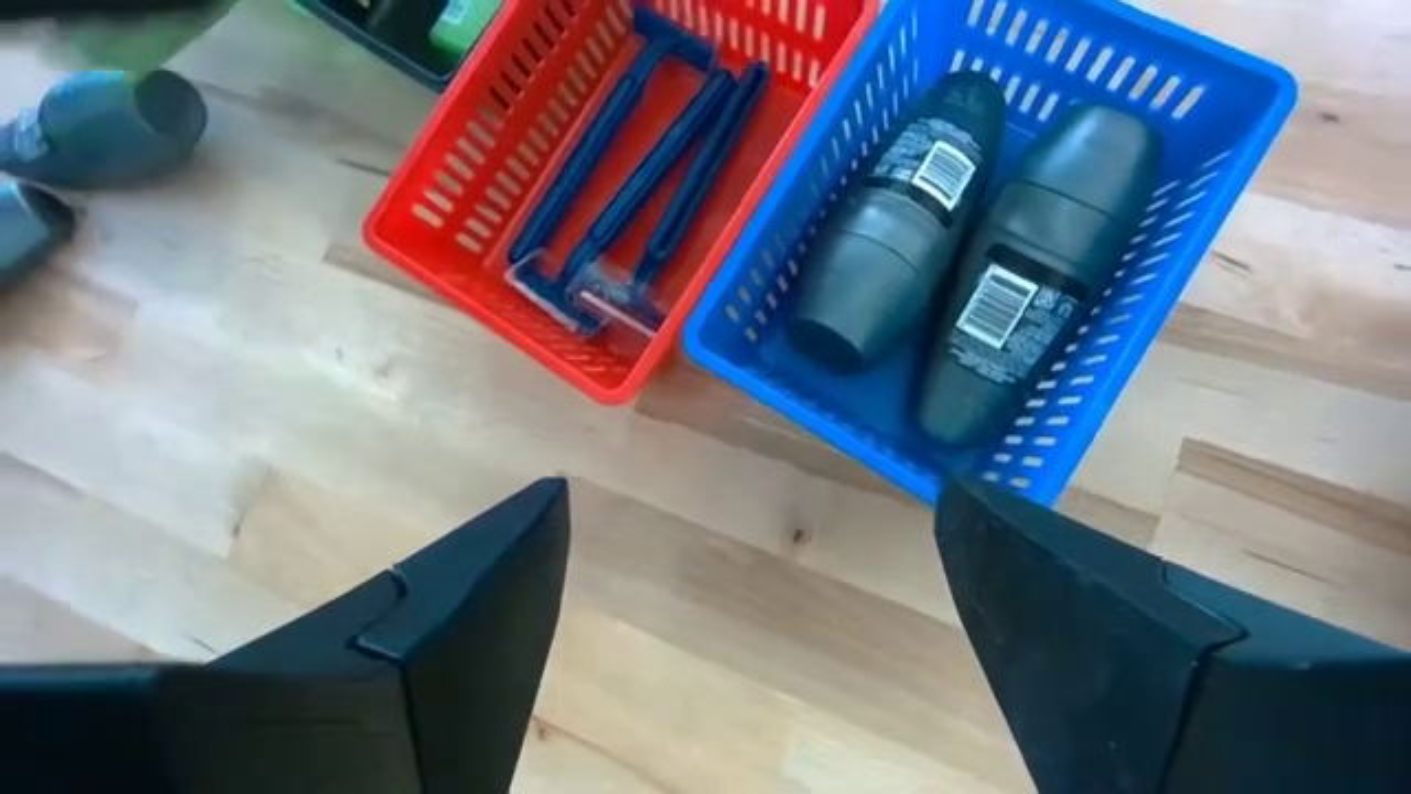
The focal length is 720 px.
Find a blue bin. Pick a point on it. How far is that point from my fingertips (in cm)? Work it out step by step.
Where the fingertips would meet: at (773, 520), depth ≈ 10.9 cm
Blue bin: at (1070, 51), depth ≈ 22.5 cm
Forward = object depth − fingertip depth = 22.5 − 10.9 = 11.6 cm
Right of the fingertips ≈ 10.6 cm
Down from the fingertips ≈ -12.8 cm
Distance = √(forward² + right² + down²) = √(11.6² + 10.6² + (-12.8)²) = 20.3 cm
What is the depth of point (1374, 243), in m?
0.238
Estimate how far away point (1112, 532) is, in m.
0.241
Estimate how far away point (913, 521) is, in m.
0.253
